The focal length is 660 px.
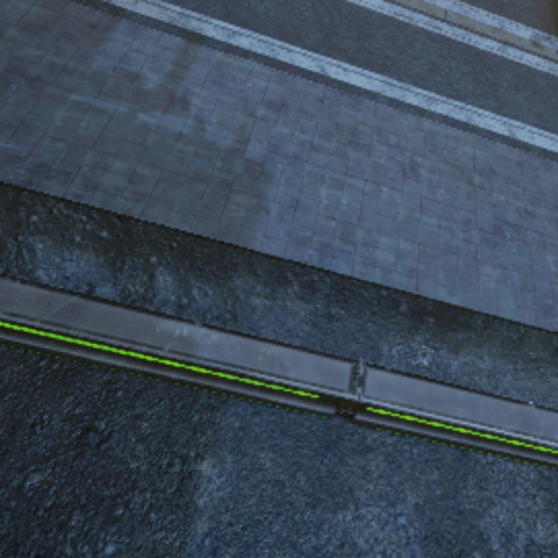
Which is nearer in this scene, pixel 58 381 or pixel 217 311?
pixel 58 381

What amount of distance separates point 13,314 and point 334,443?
5295 mm

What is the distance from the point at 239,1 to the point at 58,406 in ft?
32.8

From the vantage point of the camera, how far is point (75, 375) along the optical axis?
11407 mm

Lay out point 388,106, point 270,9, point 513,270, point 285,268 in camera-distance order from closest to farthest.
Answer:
point 285,268
point 513,270
point 388,106
point 270,9

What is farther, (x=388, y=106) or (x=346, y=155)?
(x=388, y=106)

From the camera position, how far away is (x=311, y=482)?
11.2 metres

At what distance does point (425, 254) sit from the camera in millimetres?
12710

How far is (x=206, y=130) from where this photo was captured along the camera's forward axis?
1322 cm

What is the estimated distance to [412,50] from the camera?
53.8 ft

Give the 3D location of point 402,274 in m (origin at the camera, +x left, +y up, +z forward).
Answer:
(-2.34, 0.12, 12.33)

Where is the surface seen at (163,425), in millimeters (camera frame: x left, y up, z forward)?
(1609, -2064, 11266)

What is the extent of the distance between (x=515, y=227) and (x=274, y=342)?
19.3 feet

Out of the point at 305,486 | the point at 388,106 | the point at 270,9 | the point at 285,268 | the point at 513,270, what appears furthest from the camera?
the point at 270,9

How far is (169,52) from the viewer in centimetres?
1421

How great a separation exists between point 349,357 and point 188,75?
264 inches

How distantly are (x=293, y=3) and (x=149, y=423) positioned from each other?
1068cm

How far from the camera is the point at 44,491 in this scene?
10518mm

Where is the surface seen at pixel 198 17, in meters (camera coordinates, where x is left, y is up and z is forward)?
(1.87, 6.11, 15.08)

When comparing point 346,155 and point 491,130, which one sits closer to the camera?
point 346,155

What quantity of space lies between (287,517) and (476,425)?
3.33 meters

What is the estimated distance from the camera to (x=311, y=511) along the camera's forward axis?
1100 centimetres

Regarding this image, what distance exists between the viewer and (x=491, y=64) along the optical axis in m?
16.9
